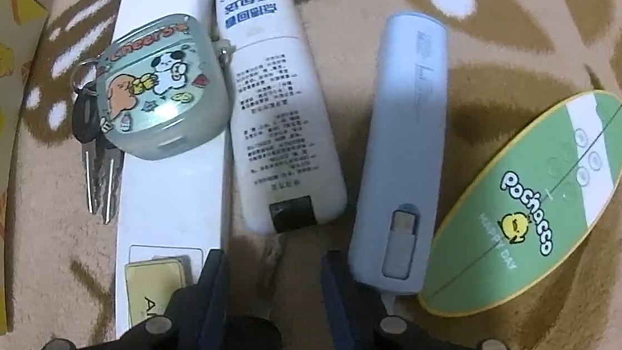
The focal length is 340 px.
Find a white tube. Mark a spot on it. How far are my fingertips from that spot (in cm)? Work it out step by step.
Where the fingertips would meet: at (277, 268), depth ≈ 12.9 cm
White tube: at (275, 80), depth ≈ 13.4 cm
Ahead = object depth - fingertip depth = 13.4 - 12.9 = 0.5 cm
Right of the fingertips ≈ 0.0 cm
Down from the fingertips ≈ -7.4 cm
Total distance = √(ahead² + right² + down²) = √(0.5² + 0.0² + (-7.4)²) = 7.4 cm
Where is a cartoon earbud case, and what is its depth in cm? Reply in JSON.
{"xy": [159, 93], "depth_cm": 12.0}
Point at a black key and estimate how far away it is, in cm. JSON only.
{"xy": [248, 346], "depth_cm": 11.1}
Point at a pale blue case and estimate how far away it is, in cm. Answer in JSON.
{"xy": [406, 148], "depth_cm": 11.2}
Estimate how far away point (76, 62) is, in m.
0.19
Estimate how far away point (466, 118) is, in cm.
12.9
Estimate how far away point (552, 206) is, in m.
0.10
